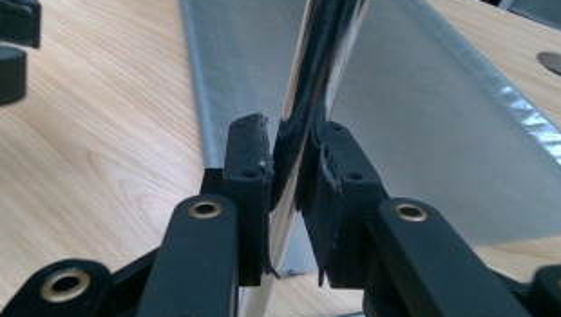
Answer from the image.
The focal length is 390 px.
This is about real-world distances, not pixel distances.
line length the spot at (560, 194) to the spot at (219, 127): 22.9 centimeters.
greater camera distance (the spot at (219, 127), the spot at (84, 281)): The spot at (219, 127).
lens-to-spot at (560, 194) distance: 27.3 centimeters.
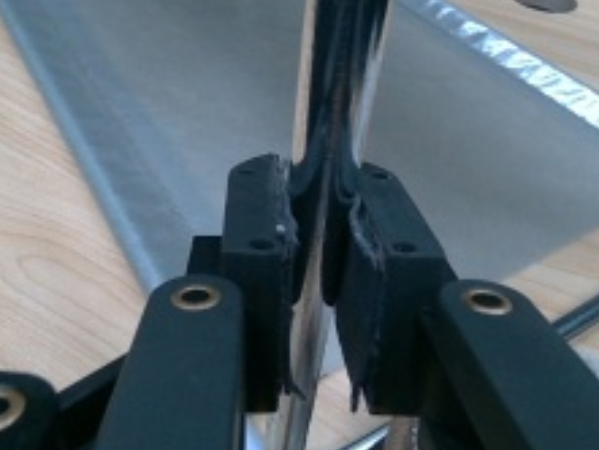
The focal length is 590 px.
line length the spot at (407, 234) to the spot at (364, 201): 1.0 centimeters.
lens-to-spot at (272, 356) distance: 8.2 centimeters.
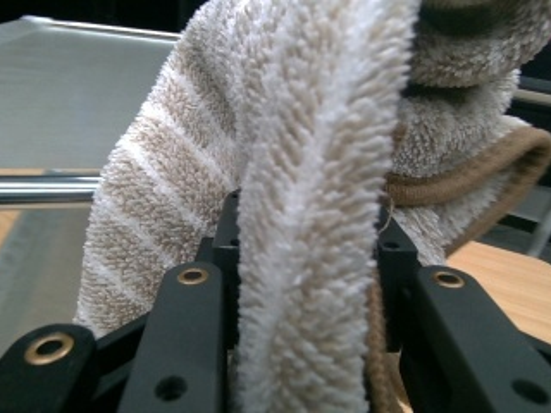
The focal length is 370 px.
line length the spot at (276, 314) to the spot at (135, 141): 7.6 centimeters.
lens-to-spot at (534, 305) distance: 39.9 centimeters.
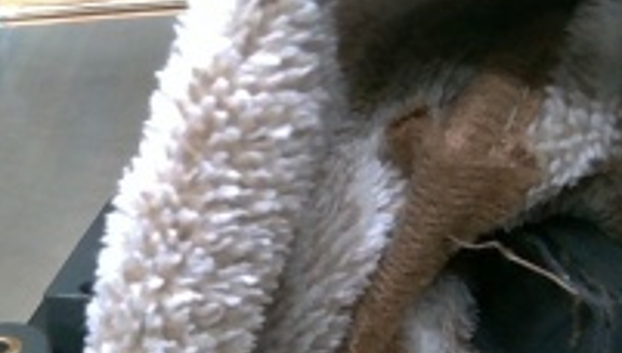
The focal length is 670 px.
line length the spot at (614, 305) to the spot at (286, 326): 3.7 centimeters.
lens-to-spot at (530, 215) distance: 9.3 centimeters.
